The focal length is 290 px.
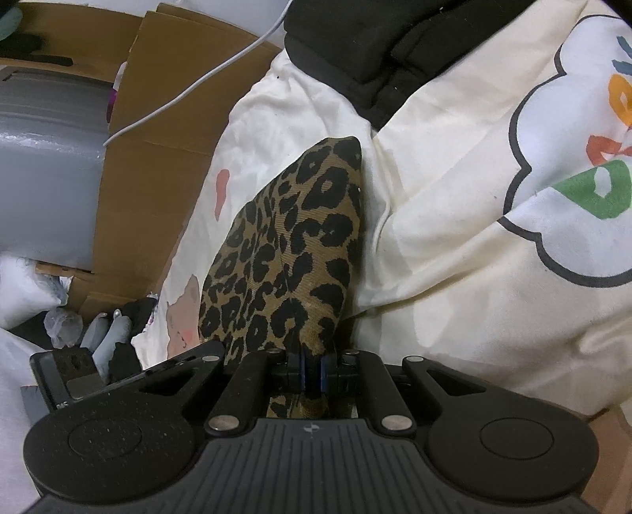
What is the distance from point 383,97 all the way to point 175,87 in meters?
0.35

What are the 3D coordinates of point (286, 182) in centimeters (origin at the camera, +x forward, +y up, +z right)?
(17.0, 5.0, -1.6)

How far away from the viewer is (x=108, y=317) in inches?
33.41

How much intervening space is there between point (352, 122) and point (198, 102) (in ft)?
1.10

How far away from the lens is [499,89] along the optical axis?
4.42 inches

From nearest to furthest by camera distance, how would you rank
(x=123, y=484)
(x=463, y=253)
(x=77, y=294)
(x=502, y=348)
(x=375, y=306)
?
(x=123, y=484) < (x=502, y=348) < (x=463, y=253) < (x=375, y=306) < (x=77, y=294)

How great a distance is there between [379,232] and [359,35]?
5.91 inches

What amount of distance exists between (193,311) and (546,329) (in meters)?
0.45

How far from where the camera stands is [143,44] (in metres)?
0.27

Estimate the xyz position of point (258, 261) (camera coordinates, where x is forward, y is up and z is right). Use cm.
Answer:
(19.0, 0.4, -3.6)

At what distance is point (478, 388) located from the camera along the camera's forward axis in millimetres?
68

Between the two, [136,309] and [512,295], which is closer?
[512,295]

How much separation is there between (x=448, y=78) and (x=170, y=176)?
0.53 meters

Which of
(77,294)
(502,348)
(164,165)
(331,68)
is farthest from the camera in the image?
(77,294)

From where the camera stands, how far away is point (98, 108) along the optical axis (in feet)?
1.68

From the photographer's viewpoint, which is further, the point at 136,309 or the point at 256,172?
the point at 136,309

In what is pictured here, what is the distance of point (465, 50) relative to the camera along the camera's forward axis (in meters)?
0.12

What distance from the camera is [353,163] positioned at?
5.54 inches

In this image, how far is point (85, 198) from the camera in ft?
1.79

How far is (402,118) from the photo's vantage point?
0.17m

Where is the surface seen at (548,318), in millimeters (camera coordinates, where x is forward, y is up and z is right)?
(85, -20, 91)

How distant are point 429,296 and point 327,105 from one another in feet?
0.56

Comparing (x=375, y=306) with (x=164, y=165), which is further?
(x=164, y=165)
